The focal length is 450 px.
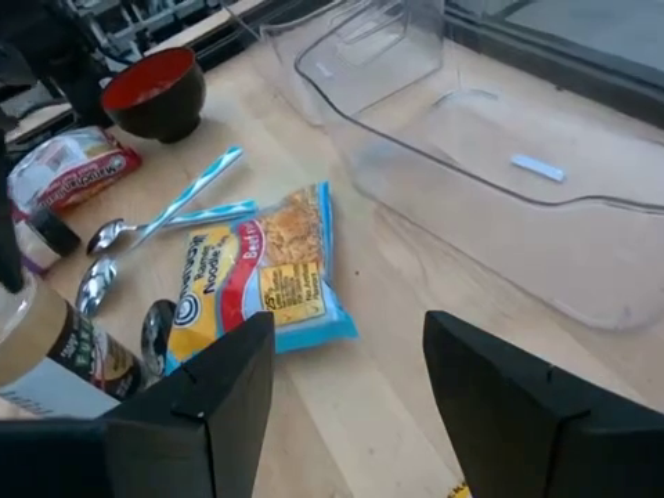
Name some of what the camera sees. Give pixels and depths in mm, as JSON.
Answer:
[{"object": "blue-and-yellow noodle pack", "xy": [262, 277], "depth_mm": 268}]

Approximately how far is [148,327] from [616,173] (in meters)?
0.329

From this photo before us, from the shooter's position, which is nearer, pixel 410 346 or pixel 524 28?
pixel 410 346

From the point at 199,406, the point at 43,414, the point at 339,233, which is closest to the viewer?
the point at 199,406

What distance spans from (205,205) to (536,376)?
0.368m

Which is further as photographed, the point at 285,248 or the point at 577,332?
the point at 285,248

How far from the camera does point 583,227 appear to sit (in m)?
0.283

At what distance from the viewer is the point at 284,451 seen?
24.3 cm

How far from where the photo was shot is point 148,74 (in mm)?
501

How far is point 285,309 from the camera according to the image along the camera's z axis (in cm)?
25.6

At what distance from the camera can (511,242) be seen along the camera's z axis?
0.953ft

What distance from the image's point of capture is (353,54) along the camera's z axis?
34.6 cm

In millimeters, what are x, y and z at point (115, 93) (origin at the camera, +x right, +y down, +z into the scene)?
(-241, -173, 482)

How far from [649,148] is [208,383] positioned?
343 millimetres

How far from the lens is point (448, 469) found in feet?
0.714

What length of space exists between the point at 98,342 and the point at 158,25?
2122mm

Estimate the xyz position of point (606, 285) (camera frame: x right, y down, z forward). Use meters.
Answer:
(0.152, 0.020, 0.256)

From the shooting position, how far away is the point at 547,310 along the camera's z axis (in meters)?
0.256
